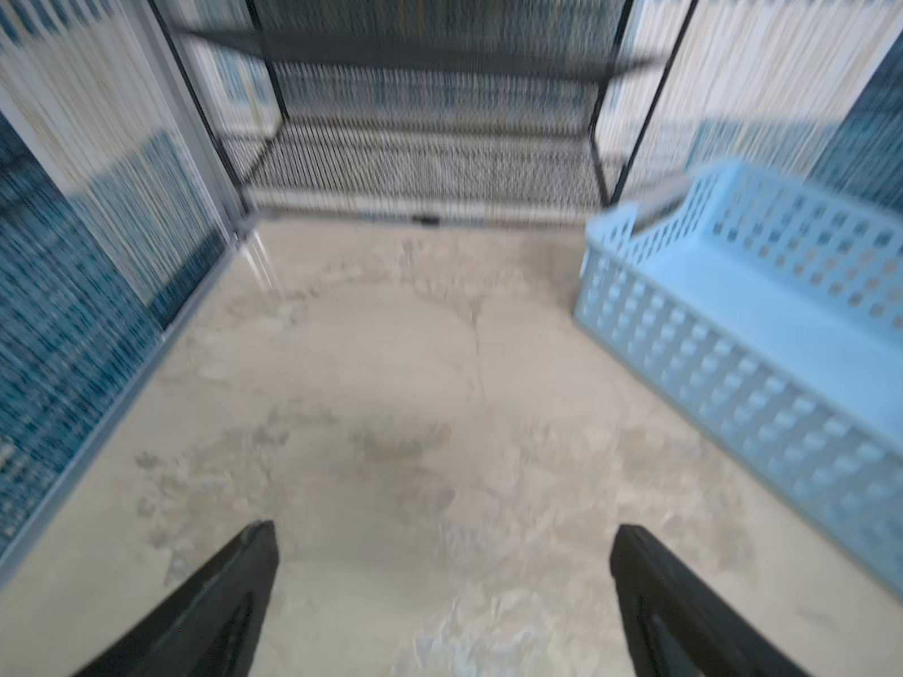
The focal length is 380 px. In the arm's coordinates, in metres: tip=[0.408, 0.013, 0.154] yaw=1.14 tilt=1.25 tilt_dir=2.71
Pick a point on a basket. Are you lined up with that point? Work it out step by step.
Basket: pixel (802, 316)
Where the gripper would land, going straight down: (449, 636)
Error right in the image ~ 0.302 m
Error up in the image ~ 0.200 m
Image right, in the arm's axes = (cos(yaw), sin(yaw)) = (cos(1.14), sin(1.14)) = (0.418, 0.909)
Image up, in the arm's axes = (-sin(yaw), cos(yaw)) = (-0.909, 0.418)
Move = error right * image right + error up * image up = 0.302 * (0.418, 0.909) + 0.200 * (-0.909, 0.418) = (-0.056, 0.358) m
New position = tip + move = (0.408, 0.013) + (-0.056, 0.358) = (0.352, 0.371) m
Distance to move = sqrt((-0.056)**2 + 0.358**2) = 0.362 m
Lined up (within 0.02 m)? 0.362 >= 0.02, so no
